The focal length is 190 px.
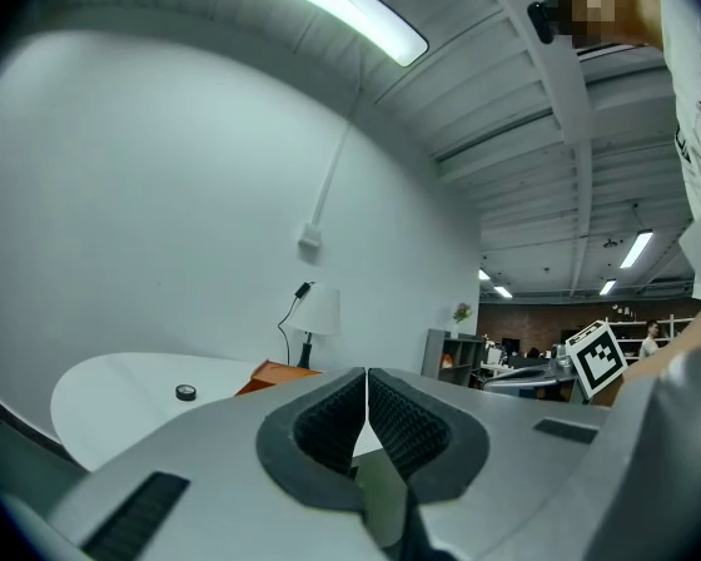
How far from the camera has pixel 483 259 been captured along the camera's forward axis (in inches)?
126.55

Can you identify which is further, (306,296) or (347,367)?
(347,367)

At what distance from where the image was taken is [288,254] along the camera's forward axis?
2.620ft

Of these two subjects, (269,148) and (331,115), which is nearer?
(269,148)

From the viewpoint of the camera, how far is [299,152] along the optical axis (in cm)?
82.5

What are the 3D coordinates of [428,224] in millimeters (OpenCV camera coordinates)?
(608, -437, 1365)

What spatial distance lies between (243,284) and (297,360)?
1.292 feet

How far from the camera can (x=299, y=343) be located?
0.810 meters

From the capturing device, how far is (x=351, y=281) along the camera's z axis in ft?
3.164

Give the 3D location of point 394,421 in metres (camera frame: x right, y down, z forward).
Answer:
(0.021, 0.069, 0.079)

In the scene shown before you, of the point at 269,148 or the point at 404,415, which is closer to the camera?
the point at 404,415

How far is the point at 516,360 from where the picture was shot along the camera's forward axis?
8.554 feet

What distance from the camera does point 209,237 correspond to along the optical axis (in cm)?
63.0

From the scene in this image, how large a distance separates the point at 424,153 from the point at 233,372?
2001 mm

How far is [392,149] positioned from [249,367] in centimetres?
155.3

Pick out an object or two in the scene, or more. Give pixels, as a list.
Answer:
- box [282, 380]

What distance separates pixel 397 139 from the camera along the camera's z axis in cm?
122.9

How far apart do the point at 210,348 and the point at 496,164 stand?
246.9 cm
